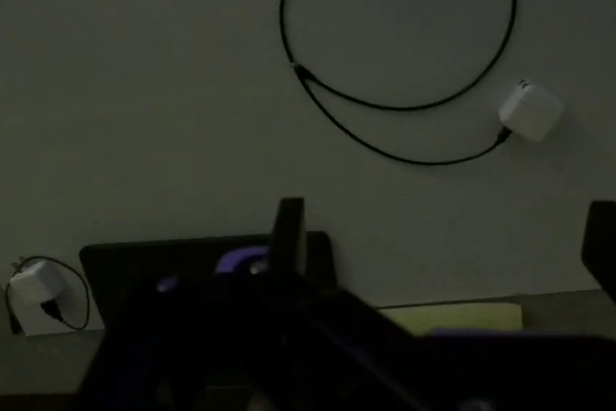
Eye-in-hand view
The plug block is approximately 5.2 cm in width.
